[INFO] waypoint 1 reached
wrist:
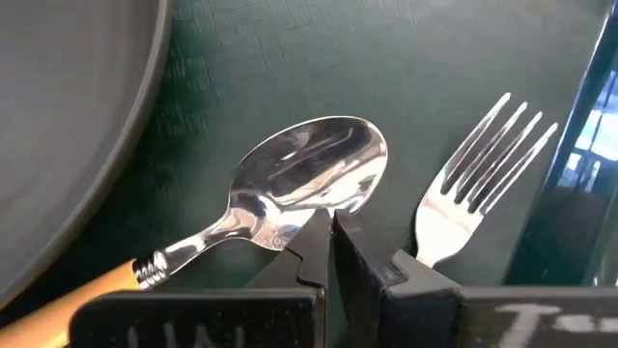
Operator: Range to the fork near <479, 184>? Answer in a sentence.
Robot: In this image, the depth of the fork near <479, 184> is roughly 13.3 centimeters.
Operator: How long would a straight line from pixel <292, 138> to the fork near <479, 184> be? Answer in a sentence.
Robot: The distance from pixel <292, 138> to the fork near <479, 184> is 8.1 centimeters.
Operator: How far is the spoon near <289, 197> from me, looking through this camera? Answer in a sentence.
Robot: The estimated depth of the spoon near <289, 197> from the camera is 12.5 centimeters.
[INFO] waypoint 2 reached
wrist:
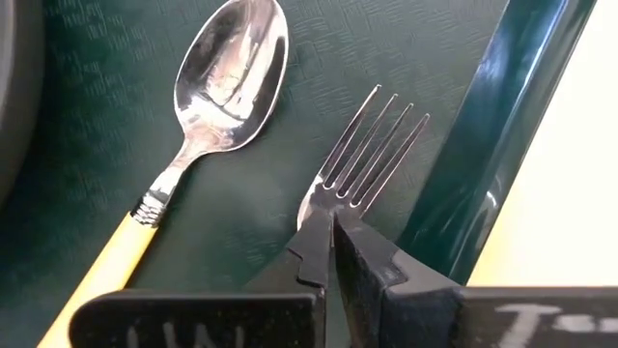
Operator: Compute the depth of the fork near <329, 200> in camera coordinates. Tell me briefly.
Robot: The depth of the fork near <329, 200> is 13.3 centimeters.
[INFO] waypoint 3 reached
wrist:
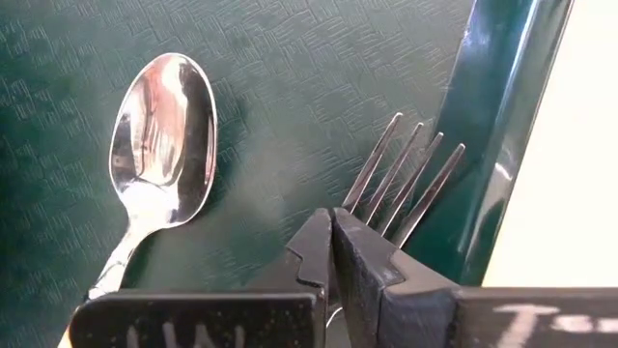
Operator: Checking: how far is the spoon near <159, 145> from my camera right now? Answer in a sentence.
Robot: Looking through the camera, the spoon near <159, 145> is about 11.1 centimeters away.
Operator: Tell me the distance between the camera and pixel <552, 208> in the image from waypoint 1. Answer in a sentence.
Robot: Pixel <552, 208> in the image from waypoint 1 has a depth from the camera of 13.0 centimeters.
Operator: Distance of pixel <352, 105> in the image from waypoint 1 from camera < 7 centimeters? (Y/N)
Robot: N
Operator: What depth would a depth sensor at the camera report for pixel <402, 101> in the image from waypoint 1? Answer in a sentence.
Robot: Measured from the camera, pixel <402, 101> in the image from waypoint 1 is 13.8 centimeters away.
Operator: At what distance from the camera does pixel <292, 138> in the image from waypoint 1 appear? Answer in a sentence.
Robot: In camera coordinates, pixel <292, 138> in the image from waypoint 1 has a depth of 12.9 centimeters.
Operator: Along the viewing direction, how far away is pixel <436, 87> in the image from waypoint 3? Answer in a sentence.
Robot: The range from the camera to pixel <436, 87> in the image from waypoint 3 is 11.7 centimeters.
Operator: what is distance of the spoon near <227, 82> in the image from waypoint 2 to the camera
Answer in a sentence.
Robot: The camera is separated from the spoon near <227, 82> in the image from waypoint 2 by 12.9 centimeters.
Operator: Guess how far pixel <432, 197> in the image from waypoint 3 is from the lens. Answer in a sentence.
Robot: The camera sees pixel <432, 197> in the image from waypoint 3 at a depth of 11.2 centimeters.
